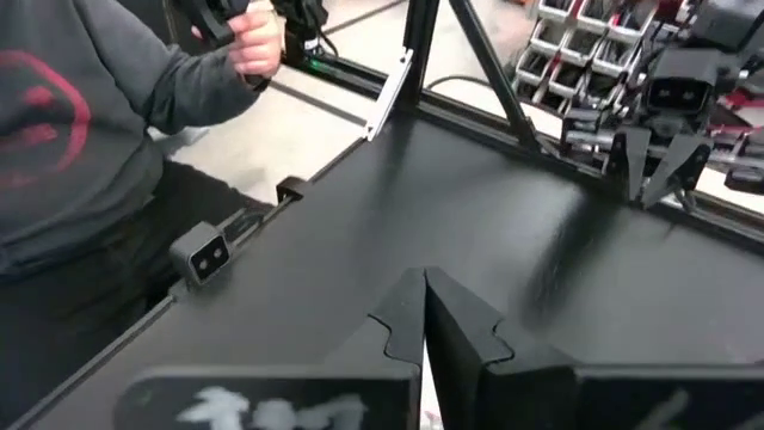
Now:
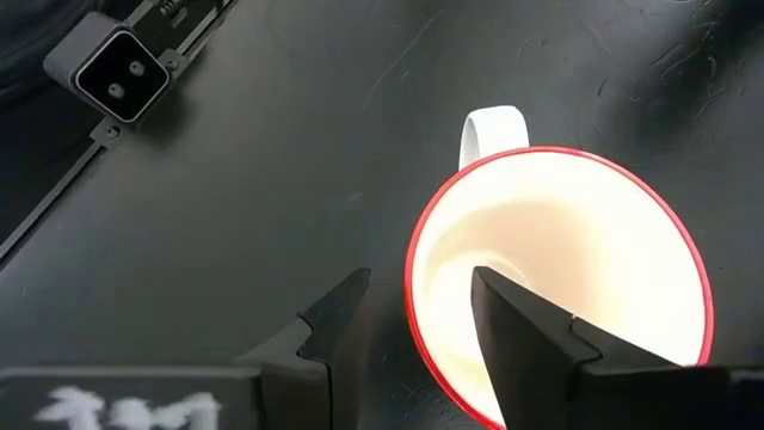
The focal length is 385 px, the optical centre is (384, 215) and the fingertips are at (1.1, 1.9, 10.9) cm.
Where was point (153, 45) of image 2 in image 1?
[227, 242]
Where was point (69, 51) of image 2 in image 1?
[189, 242]
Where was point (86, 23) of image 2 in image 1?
[199, 227]
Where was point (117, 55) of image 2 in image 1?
[212, 246]
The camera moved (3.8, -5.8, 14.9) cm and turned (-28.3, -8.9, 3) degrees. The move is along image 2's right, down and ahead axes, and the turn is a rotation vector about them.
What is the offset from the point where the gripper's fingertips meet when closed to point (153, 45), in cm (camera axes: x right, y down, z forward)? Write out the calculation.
Same point in image 1: (227, 242)
Lens distortion: small
With the camera's turn undone = (227, 242) rotated by (28.3, 8.9, -3) degrees = (280, 52)
Disparity in x = 280 - 153 = 127 px
Pixels from centre = 280 - 384 = -104 px
Depth = (focal length * move right - pixels from centre * move ahead) / disparity = (385 * 3.8 - (-104) * 14.9) / 127 = (1463 - (-1549.6)) / 127 = 3012.6 / 127 = 23.7 cm
Right of the camera ~ -14.4 cm
Down from the camera ~ -10.6 cm
Offset = (right, down, depth) - fingertips = (-14.4, -10.6, 23.7) - (1.1, 1.9, 10.9) = (-15.5, -12.5, 12.8) cm
Would the fingertips close on that exact spot? no
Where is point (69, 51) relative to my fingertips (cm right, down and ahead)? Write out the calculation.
Same point in image 1: (189, 242)
Lens distortion: small
With the camera's turn undone = (189, 242) rotated by (28.3, 8.9, -3) degrees = (244, 55)
Disparity in x = 244 - 69 = 175 px
Pixels from centre = 244 - 384 = -140 px
Depth = (focal length * move right - pixels from centre * move ahead) / disparity = (385 * 3.8 - (-140) * 14.9) / 175 = (1463 - (-2086)) / 175 = 3549 / 175 = 20.3 cm
Right of the camera ~ -16.8 cm
Down from the camera ~ -8.7 cm
Offset = (right, down, depth) - fingertips = (-16.8, -8.7, 20.3) - (1.1, 1.9, 10.9) = (-17.9, -10.6, 9.4) cm
Would the fingertips close on that exact spot? no
